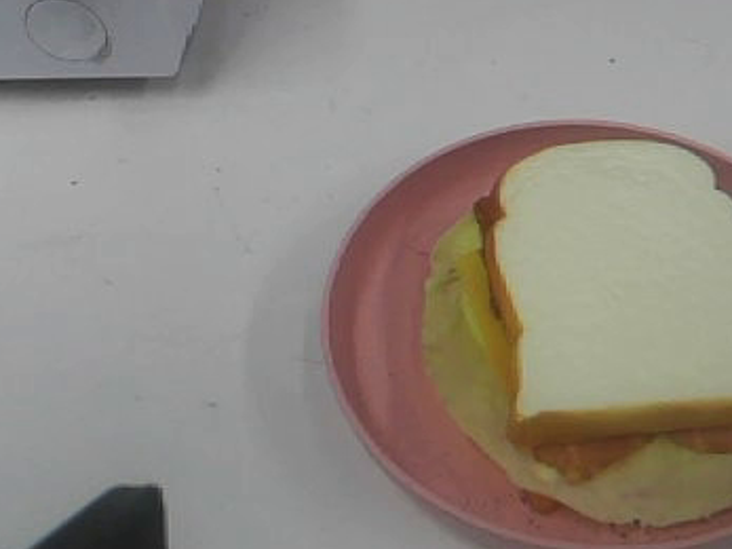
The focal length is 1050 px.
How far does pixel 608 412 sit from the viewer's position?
34.8 centimetres

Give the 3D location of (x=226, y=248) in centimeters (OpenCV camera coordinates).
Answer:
(-6.1, -1.2, 47.5)

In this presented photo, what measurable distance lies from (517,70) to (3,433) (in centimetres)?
29.7

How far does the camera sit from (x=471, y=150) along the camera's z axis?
1.508ft

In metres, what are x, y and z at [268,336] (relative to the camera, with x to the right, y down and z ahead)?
(-0.040, 0.026, 0.441)

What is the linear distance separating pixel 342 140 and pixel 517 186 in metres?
0.13

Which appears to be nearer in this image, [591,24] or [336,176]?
[336,176]

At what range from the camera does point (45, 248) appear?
0.48m

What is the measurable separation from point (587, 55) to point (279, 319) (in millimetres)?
224

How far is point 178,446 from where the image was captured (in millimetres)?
412

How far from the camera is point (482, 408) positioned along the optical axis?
1.252 feet

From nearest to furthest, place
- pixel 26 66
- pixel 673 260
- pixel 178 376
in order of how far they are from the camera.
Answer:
pixel 673 260 → pixel 178 376 → pixel 26 66

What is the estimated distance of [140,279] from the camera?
0.47 m

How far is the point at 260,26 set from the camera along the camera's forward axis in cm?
57.4

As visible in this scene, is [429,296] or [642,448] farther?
[429,296]

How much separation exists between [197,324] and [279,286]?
3.8cm

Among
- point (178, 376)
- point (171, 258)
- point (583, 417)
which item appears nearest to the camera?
point (583, 417)

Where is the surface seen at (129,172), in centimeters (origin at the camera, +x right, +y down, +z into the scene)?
(-10.9, -4.8, 50.8)

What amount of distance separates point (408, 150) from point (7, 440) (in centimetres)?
21.6

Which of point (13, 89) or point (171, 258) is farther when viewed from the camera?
point (13, 89)

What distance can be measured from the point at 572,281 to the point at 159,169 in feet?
0.72

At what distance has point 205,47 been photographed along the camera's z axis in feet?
1.85

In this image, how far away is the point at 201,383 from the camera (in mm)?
430
